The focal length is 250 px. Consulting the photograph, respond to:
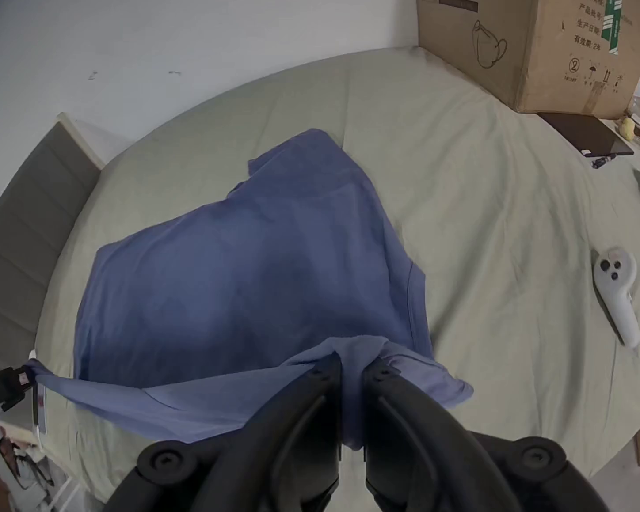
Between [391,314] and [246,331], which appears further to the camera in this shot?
[246,331]

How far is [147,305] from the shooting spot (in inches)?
13.35

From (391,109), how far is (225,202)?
14.35 inches

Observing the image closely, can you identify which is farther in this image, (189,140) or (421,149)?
(189,140)

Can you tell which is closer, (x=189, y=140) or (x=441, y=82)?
(x=441, y=82)

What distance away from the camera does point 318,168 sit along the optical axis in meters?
0.378

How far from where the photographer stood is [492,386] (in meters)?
0.180

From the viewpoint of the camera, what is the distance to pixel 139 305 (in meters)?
0.344

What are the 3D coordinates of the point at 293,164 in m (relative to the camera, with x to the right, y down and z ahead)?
(-0.045, -0.150, 0.396)

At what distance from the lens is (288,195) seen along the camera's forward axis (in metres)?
0.367

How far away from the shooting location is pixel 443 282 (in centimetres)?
24.6

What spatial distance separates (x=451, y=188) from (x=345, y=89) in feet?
1.354

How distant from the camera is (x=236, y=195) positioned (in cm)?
39.7

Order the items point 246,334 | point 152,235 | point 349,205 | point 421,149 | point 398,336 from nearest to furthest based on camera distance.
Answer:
point 398,336, point 246,334, point 349,205, point 421,149, point 152,235

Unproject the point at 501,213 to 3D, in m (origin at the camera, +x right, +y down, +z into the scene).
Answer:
(0.233, -0.056, 0.265)

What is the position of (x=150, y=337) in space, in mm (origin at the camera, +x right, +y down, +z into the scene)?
(-252, 118, 308)

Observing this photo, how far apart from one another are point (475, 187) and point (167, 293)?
0.474m

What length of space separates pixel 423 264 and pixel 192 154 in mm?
583

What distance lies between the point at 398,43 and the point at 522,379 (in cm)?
108.1

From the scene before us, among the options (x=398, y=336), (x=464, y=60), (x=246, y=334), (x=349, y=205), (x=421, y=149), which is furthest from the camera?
(x=464, y=60)

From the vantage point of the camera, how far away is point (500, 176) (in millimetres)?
294

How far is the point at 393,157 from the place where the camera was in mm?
360

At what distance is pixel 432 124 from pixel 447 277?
30.6 centimetres
